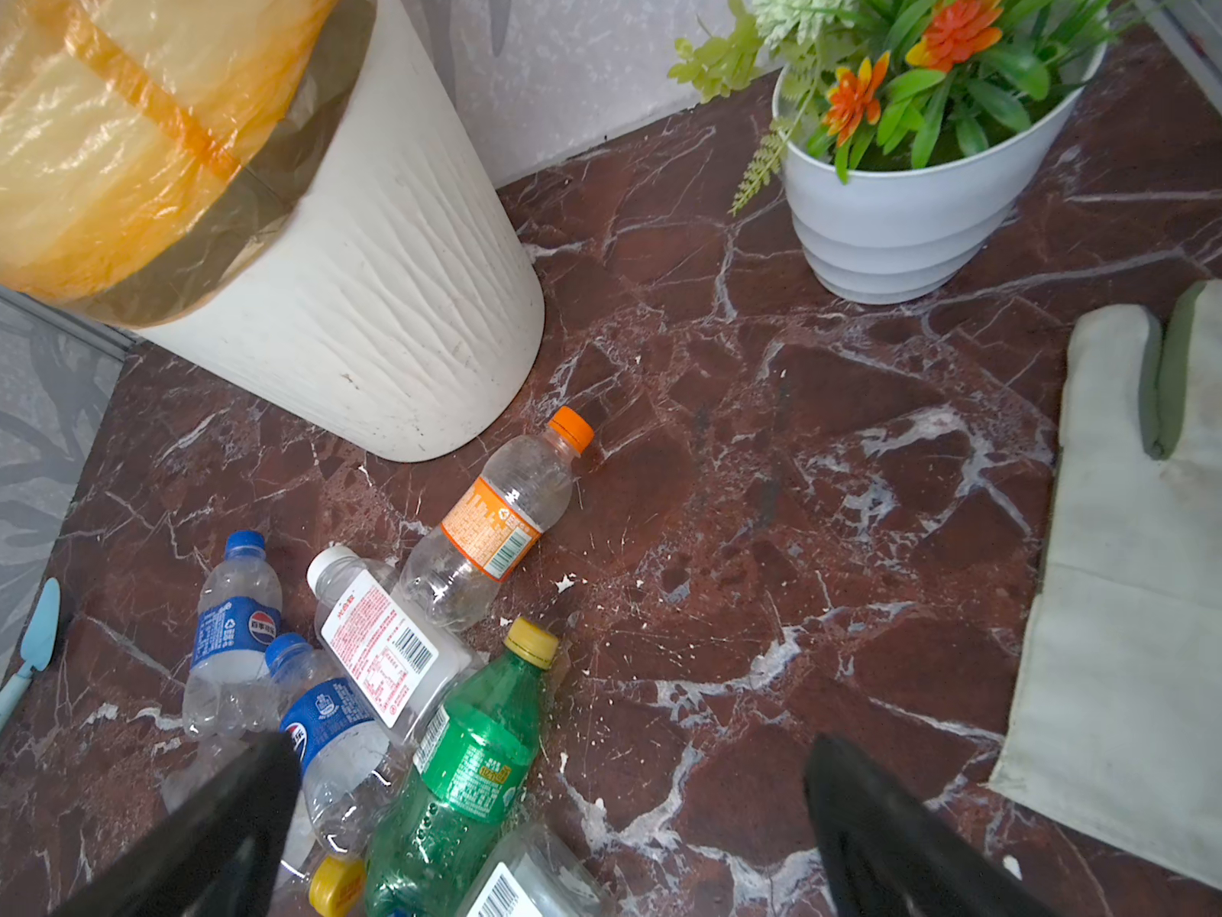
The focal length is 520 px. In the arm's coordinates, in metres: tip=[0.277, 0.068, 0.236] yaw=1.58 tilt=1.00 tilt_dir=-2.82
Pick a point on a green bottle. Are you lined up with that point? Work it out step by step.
Green bottle: pixel (467, 761)
Going straight down, the gripper lands at: (719, 743)
Offset right in the picture: about -0.121 m
Offset up in the picture: about -0.007 m
Picture right, in the arm's axes = (cos(yaw), sin(yaw)) = (cos(1.58), sin(1.58)) = (-0.009, 1.000)
Picture up, in the arm's axes = (-sin(yaw), cos(yaw)) = (-1.000, -0.009)
Move = offset right * picture right + offset up * picture up = -0.121 * (-0.009, 1.000) + (-0.007) * (-1.000, -0.009) = (0.008, -0.121) m
New position = tip + move = (0.277, 0.068) + (0.008, -0.121) = (0.285, -0.053) m
Length of the move = sqrt(0.008^2 + (-0.121)^2) = 0.121 m
Lined up (within 0.02 m)? 0.121 >= 0.02, so no
